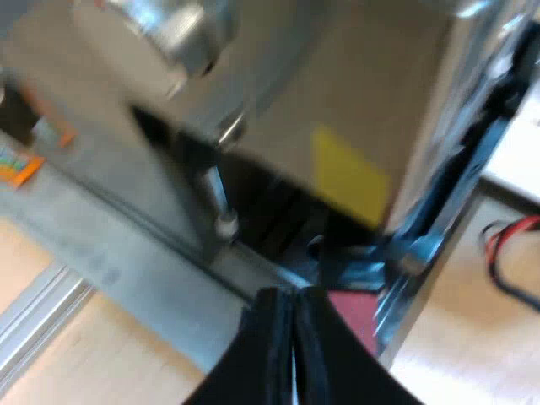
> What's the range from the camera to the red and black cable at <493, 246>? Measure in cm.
roughly 40.5 centimeters
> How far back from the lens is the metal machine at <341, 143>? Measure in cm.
roughly 14.6 centimeters
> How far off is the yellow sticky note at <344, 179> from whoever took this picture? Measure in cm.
roughly 16.1 centimeters
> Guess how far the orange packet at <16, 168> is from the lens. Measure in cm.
roughly 38.3 centimeters
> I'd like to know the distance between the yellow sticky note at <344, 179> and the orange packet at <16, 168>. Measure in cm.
roughly 30.9 centimeters
